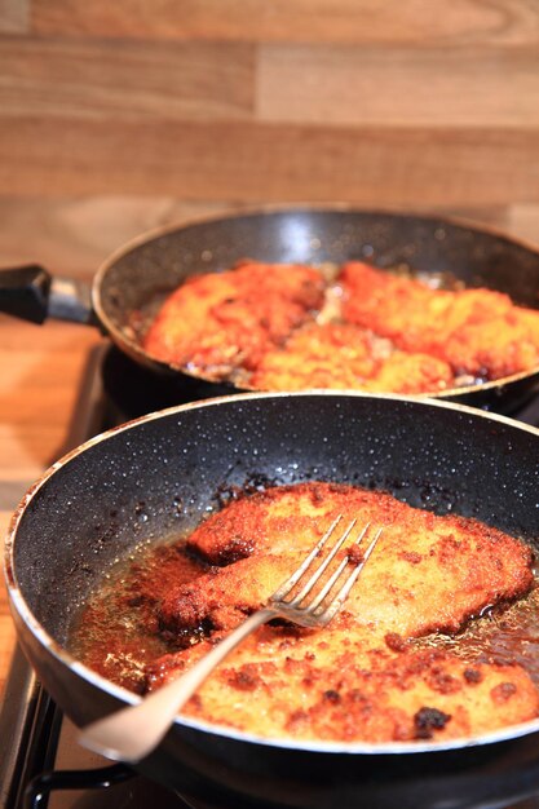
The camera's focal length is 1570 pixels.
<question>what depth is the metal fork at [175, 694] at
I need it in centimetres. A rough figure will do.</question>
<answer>approx. 65 centimetres</answer>
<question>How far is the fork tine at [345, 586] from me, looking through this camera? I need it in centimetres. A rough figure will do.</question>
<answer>approx. 83 centimetres</answer>
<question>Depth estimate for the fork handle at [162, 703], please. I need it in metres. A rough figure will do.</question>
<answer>approx. 0.65 metres</answer>
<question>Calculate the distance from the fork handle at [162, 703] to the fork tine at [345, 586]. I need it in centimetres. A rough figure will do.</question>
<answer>approx. 20 centimetres</answer>
